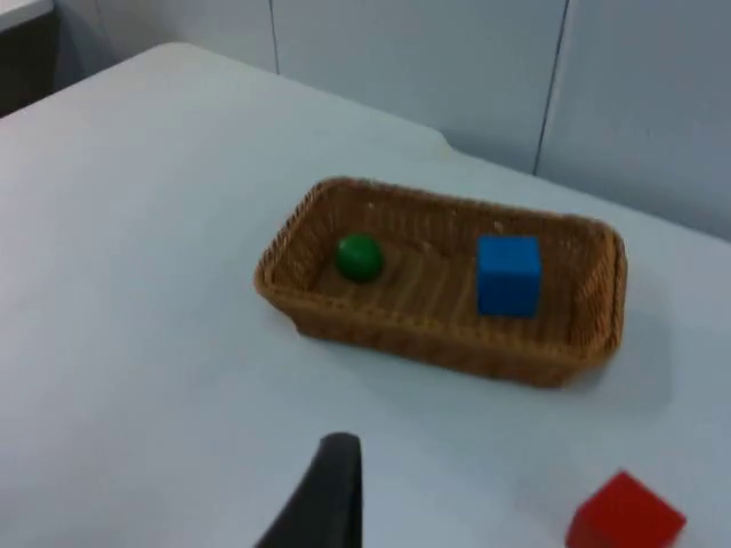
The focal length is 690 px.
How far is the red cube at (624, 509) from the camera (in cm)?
42.5
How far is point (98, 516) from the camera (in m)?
0.49
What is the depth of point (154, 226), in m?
0.74
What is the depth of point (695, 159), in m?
0.71
